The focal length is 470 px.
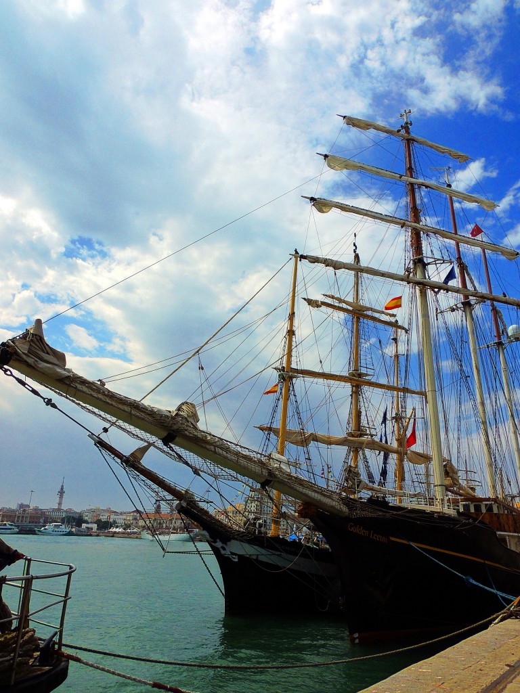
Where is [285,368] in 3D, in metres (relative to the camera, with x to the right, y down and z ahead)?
(1.54, 1.33, 28.55)

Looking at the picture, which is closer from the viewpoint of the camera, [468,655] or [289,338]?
[468,655]

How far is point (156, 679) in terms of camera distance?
10867 mm

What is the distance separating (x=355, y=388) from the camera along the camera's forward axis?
34.1 m

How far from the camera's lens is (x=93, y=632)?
15.9 meters

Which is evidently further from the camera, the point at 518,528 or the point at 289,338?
the point at 289,338

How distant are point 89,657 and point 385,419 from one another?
29.9 meters

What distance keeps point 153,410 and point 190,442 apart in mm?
1354

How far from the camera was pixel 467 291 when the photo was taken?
2533cm

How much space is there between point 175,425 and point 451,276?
20381mm

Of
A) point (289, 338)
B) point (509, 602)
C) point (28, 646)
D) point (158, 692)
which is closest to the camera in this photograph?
point (28, 646)

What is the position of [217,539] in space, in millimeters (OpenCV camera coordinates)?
(-1704, 7633, 18703)

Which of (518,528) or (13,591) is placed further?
(13,591)

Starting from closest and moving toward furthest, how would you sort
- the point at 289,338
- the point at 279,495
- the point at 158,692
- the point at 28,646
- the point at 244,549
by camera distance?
the point at 28,646, the point at 158,692, the point at 244,549, the point at 279,495, the point at 289,338

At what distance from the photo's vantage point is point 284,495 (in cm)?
1384

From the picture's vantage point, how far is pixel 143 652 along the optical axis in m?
13.3

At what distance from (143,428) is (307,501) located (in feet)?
16.9

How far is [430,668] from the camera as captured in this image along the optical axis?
18.3 ft

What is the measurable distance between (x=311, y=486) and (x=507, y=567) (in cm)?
839

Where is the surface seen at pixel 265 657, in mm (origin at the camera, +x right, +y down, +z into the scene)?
(135, 8301, 12594)

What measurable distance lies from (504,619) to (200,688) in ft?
22.2

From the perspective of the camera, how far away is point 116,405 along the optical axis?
11609 millimetres

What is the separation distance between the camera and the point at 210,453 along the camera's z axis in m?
12.5
